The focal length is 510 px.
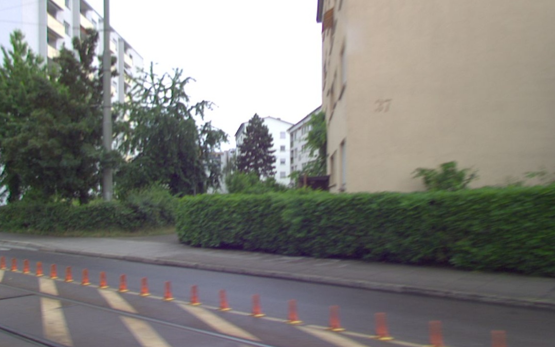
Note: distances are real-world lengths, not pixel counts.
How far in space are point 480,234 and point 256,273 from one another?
14.9 ft

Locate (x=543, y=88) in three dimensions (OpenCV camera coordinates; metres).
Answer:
(6.43, -2.00, 13.20)

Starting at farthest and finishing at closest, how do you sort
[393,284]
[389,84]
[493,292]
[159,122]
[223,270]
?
[159,122] → [389,84] → [223,270] → [393,284] → [493,292]

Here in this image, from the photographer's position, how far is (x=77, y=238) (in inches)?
809

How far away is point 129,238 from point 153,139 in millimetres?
11216

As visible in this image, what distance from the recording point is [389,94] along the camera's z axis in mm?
13376

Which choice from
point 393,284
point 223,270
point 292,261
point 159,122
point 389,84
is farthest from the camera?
point 159,122

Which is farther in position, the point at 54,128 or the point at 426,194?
the point at 54,128

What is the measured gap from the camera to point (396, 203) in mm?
11468

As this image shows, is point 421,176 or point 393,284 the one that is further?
point 421,176

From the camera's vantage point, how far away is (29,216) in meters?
23.3

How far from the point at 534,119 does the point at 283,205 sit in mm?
6447

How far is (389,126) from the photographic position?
13.4m

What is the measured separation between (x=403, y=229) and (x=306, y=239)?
2554 mm

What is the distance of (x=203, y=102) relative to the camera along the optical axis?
107 feet

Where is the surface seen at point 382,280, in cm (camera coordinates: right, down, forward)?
(192, 193, 960)

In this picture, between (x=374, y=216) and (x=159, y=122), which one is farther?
(x=159, y=122)

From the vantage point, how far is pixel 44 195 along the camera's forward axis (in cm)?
2598

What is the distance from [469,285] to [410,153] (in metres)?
4.91

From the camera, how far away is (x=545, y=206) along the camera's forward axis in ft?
31.9

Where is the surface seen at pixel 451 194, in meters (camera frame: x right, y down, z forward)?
(3.51, 0.42, 10.78)

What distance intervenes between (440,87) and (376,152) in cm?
221

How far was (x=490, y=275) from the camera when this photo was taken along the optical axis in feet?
32.9
